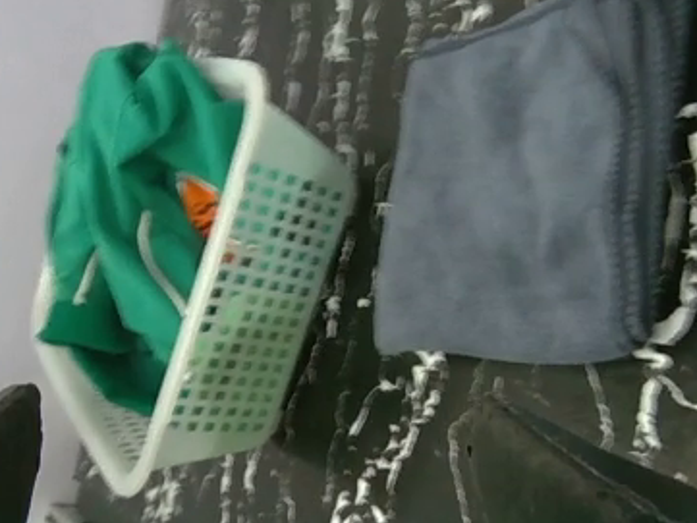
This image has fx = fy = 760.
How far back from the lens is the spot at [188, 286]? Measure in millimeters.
The depth is 489 mm.
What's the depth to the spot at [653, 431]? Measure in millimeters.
It's about 298 mm away.
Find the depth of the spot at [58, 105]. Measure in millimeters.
That's 878 mm.
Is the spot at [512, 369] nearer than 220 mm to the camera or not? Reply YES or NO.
NO
